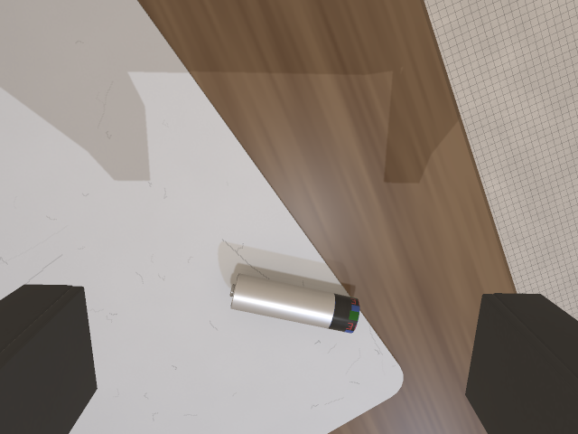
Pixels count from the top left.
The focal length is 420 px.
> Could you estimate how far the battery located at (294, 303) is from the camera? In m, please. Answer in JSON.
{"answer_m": 0.163}
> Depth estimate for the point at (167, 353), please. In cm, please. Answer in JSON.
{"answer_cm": 18.4}
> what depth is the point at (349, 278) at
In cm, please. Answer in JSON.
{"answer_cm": 17.7}
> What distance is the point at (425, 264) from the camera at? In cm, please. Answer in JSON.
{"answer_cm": 17.5}
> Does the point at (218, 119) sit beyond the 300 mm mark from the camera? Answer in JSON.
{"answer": false}
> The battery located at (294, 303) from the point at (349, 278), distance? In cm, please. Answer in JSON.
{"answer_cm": 2.8}
